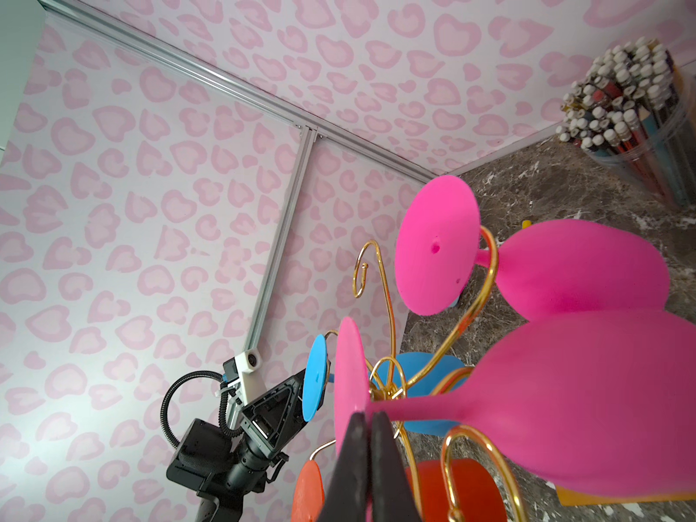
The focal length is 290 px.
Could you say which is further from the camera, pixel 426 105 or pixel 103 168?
pixel 103 168

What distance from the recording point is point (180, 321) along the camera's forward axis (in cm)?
72.3

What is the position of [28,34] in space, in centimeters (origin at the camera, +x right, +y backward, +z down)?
(-64.3, -63.7, -43.0)

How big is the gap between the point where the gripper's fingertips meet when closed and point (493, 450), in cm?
6.4

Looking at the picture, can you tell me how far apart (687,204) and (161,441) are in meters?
1.014

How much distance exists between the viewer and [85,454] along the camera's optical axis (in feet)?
2.207

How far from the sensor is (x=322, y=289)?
821 mm

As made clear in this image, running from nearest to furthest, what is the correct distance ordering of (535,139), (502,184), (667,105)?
(667,105), (535,139), (502,184)

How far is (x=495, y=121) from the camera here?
1.880ft

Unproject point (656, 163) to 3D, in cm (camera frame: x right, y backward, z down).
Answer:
(28.9, -25.5, -8.6)

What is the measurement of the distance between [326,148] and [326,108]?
0.105m

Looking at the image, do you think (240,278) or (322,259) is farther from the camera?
(322,259)

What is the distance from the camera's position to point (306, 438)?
805 mm

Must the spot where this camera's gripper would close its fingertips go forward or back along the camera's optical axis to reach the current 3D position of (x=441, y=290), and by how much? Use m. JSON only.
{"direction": "forward", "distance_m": 0.052}

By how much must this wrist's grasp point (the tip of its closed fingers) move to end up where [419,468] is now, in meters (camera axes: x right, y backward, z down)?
(0.062, -0.171, 0.128)

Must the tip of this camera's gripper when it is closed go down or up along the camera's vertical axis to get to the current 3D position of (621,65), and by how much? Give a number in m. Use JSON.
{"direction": "up", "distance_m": 0.205}

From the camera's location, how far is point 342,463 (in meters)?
0.071

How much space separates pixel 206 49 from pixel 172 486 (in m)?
0.945

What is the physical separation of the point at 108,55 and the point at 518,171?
908 mm

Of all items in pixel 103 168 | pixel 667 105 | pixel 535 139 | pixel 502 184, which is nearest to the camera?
pixel 667 105

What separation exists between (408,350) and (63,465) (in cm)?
79.7

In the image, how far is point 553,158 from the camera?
49.2cm

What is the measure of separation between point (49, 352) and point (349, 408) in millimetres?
845

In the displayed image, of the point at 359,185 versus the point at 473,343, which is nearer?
the point at 473,343

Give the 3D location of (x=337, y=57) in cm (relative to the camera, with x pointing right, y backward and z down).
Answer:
(-1.8, -55.8, -36.1)

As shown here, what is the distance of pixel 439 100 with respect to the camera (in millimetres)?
572

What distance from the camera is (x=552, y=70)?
0.431 metres
